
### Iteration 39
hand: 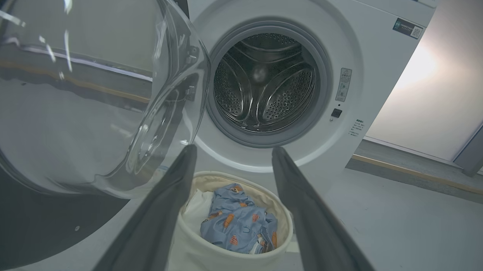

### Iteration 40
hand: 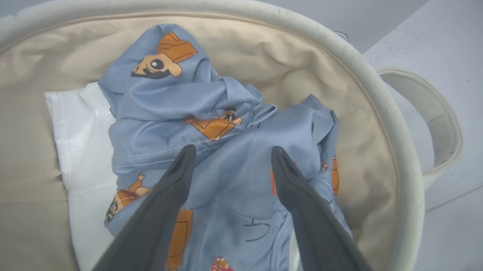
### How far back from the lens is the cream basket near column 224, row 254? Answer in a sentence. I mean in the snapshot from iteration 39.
It's roughly 357 mm from the lens.

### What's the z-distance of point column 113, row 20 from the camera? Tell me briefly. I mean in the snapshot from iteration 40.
123 mm, roughly.

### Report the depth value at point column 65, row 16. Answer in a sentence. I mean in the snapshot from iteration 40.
I'd estimate 113 mm.

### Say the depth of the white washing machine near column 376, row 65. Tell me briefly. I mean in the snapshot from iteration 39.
420 mm, roughly.

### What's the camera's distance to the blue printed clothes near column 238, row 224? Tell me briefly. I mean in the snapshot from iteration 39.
Estimated at 443 mm.

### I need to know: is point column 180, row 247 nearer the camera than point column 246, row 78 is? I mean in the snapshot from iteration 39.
Yes.

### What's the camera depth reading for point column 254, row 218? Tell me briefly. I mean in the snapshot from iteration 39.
Roughly 453 mm.

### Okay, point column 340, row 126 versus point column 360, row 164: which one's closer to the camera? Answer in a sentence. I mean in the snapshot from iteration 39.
It's point column 340, row 126.

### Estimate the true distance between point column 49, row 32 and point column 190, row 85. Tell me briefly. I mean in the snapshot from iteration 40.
Straight line: 102 mm.

